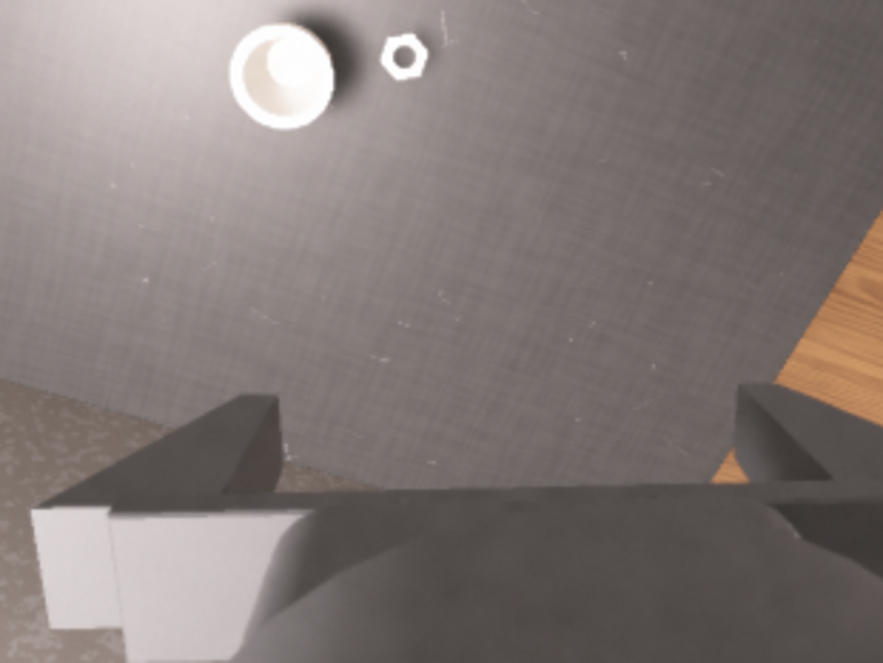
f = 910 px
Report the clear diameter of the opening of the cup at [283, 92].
About 0.04 metres
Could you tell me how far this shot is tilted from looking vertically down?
About 28°
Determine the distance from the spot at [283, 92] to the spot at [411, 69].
About 0.06 metres
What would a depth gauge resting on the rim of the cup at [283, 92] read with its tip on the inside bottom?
About 0.03 metres
